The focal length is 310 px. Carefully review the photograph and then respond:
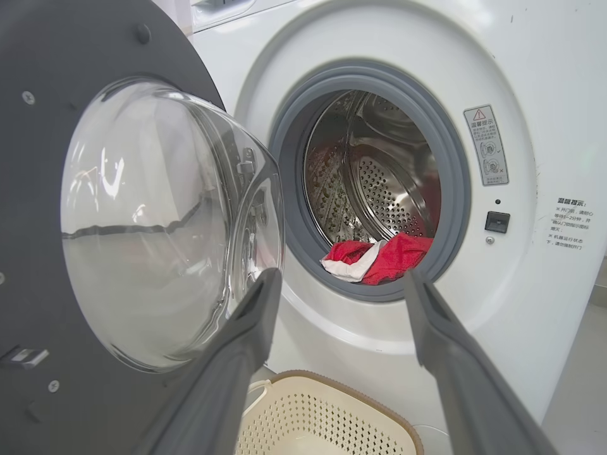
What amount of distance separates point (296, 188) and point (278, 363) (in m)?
0.395

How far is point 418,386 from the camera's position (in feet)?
1.422

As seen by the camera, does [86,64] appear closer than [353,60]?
Yes

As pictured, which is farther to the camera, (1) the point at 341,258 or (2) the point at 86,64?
(1) the point at 341,258

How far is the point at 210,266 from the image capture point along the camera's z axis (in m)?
0.322

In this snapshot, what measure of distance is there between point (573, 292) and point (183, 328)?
384 millimetres

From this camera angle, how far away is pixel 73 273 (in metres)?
0.215

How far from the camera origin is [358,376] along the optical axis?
0.518 m

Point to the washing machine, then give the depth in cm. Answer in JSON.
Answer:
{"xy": [561, 95], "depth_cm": 24.5}

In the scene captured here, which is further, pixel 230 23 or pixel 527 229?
pixel 230 23

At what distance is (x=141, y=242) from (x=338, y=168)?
64.5 cm

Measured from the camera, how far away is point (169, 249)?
0.278 m

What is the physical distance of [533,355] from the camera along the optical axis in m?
0.309

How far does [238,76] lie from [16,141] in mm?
370

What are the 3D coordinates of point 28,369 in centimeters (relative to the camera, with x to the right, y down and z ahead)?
(-15.8, 8.2, 18.0)

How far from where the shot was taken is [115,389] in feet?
0.807

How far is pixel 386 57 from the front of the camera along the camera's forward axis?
1.172ft

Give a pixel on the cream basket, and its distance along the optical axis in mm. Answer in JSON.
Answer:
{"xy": [320, 417], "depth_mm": 560}

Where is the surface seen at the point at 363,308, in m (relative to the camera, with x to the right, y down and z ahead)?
(0.096, 0.132, 0.490)
